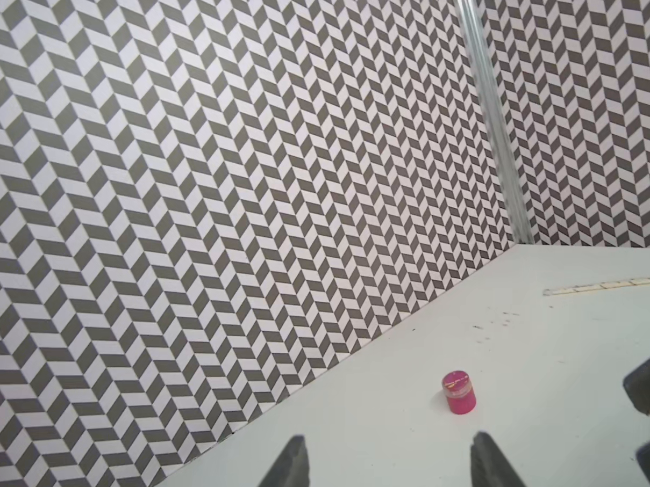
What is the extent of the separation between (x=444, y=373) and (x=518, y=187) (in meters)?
0.497

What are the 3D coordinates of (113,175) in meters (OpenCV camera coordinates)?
(-0.275, -0.084, 0.519)

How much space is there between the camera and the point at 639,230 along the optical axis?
585 millimetres

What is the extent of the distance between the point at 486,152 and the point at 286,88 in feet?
1.535

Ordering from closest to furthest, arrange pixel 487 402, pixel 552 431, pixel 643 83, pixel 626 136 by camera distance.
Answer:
1. pixel 552 431
2. pixel 487 402
3. pixel 643 83
4. pixel 626 136

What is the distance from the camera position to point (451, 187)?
2.448 ft

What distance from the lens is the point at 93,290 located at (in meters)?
0.521

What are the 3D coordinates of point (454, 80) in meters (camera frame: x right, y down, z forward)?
(0.282, -0.327, 0.734)

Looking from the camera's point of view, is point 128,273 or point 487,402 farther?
point 128,273

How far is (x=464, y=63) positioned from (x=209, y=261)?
0.638m

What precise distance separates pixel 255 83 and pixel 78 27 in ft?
0.718

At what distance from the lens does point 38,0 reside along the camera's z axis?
475mm

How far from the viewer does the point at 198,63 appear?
1.798 ft

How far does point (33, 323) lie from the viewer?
50.0 centimetres

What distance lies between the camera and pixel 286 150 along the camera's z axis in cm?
60.9

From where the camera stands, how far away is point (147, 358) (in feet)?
1.809

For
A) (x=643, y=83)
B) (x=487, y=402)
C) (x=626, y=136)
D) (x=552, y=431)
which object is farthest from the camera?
(x=626, y=136)

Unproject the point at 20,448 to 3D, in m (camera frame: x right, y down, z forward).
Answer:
(-0.371, 0.237, 0.504)

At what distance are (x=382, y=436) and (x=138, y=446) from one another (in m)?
0.359

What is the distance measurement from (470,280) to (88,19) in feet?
2.360

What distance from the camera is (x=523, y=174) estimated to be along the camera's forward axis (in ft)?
2.463

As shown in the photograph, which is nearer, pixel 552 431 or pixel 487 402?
pixel 552 431
